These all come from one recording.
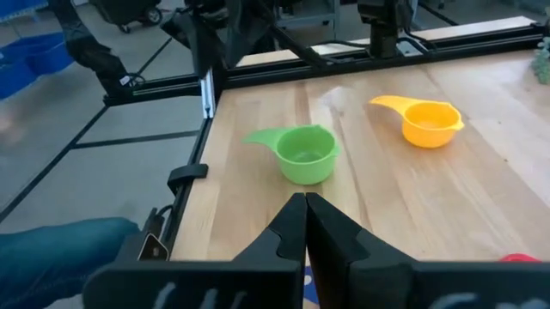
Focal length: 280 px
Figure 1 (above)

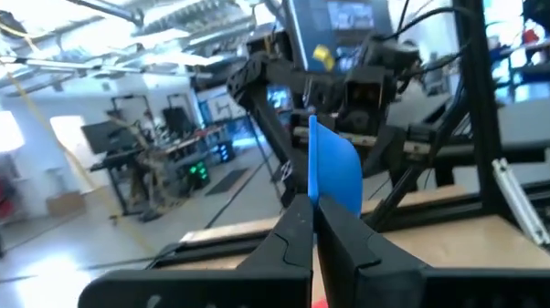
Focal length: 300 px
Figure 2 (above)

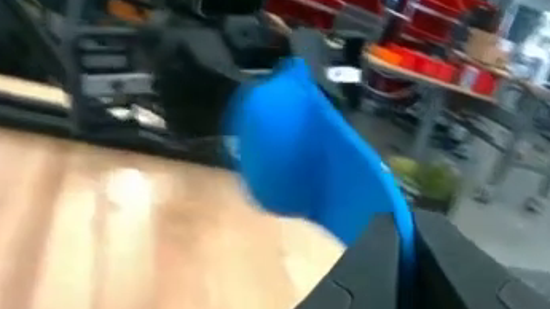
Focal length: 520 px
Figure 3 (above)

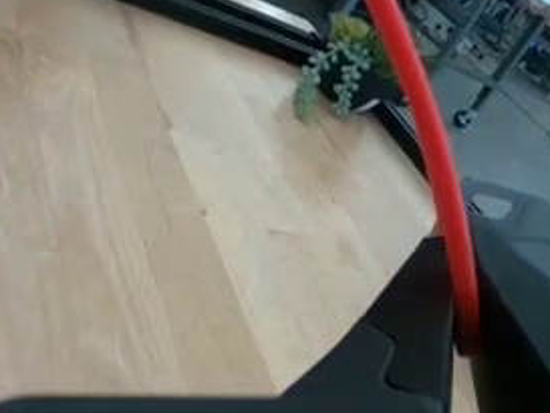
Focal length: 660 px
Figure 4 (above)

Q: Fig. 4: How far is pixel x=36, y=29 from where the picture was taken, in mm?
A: 499 mm
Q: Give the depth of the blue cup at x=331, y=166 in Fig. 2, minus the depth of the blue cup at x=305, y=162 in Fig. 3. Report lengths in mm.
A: -26 mm
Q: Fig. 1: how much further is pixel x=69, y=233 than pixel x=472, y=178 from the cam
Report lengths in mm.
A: 229 mm
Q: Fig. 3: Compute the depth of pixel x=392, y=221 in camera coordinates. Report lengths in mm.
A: 98 mm
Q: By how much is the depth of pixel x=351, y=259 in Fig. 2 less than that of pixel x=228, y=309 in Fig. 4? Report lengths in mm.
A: 304 mm
